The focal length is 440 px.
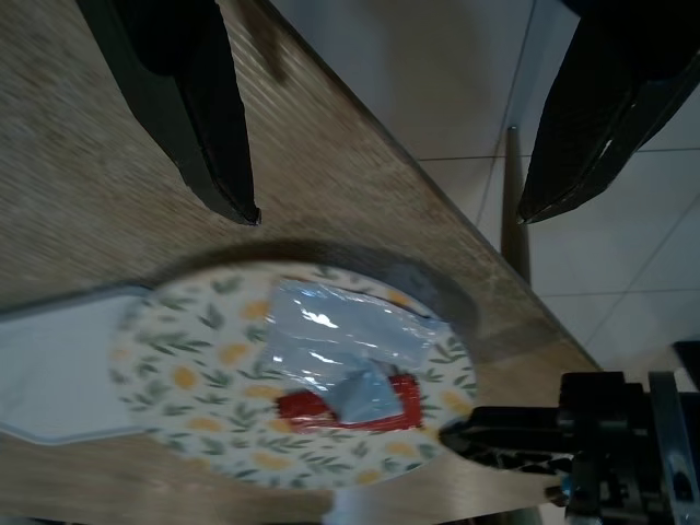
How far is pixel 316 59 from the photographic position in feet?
0.427

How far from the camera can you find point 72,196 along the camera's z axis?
162 millimetres

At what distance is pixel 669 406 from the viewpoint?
181mm

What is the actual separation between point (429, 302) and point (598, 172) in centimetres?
14.3

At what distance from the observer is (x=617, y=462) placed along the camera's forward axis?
0.599 ft

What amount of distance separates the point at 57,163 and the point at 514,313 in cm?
21.1

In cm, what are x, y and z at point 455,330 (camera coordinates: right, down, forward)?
(5.8, 3.3, 23.7)

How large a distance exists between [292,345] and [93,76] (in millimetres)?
145

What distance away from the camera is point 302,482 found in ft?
1.167

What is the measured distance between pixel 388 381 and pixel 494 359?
6.8cm

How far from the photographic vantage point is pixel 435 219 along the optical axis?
179 mm

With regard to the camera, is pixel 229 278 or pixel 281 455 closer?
pixel 229 278

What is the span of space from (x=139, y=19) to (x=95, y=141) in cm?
10.1

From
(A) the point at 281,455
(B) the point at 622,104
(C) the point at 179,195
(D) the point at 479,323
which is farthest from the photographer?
(A) the point at 281,455

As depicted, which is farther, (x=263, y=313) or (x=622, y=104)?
(x=263, y=313)

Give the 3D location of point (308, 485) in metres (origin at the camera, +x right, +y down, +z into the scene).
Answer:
(-0.033, 0.179, 0.361)

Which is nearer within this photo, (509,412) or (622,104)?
(622,104)

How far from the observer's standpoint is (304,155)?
154 mm

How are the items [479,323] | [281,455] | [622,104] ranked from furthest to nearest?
[281,455] > [479,323] > [622,104]

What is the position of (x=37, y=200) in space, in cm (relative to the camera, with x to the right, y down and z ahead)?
(-11.7, -2.6, 16.2)

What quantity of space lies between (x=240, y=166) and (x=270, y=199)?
0.236ft

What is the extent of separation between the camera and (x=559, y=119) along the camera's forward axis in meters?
0.090

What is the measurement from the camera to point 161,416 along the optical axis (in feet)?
0.879
